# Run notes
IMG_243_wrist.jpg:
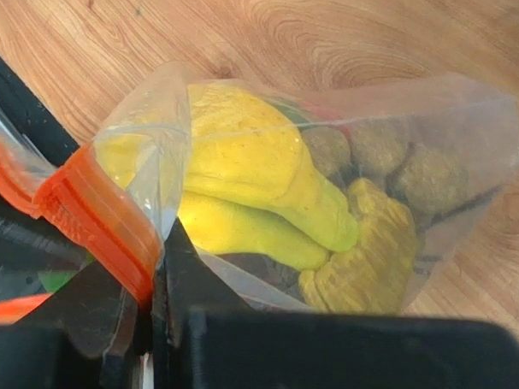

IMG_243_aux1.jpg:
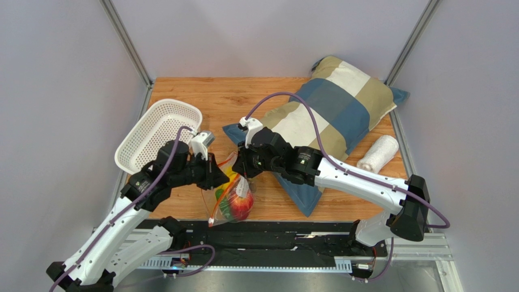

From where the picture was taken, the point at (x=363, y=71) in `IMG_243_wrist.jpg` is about 35.8 centimetres away.
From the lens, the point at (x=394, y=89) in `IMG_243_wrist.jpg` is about 35.0 centimetres away.
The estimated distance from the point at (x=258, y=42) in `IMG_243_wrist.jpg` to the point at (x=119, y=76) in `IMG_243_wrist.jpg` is 10.9 centimetres.
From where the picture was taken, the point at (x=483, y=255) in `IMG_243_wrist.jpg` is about 34.3 centimetres away.
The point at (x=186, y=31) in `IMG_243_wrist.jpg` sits 39.0 centimetres from the camera.
